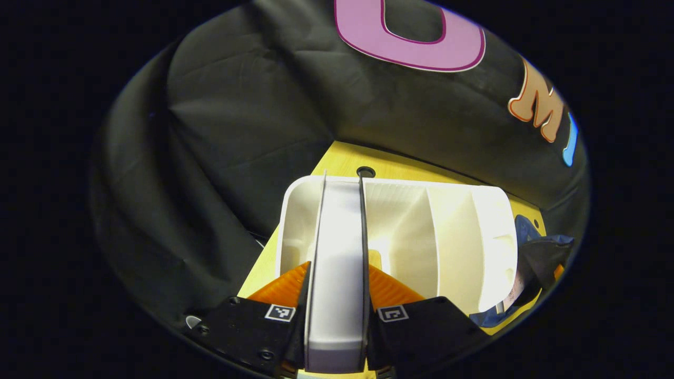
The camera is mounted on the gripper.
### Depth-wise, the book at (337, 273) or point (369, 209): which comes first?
The book at (337, 273)

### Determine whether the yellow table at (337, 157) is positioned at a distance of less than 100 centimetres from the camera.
Yes

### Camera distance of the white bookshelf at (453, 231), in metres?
0.220 metres

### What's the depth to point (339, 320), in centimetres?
7.7 centimetres

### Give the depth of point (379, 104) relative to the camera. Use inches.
12.9 inches

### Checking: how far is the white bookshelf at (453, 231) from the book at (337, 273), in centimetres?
22.0 centimetres

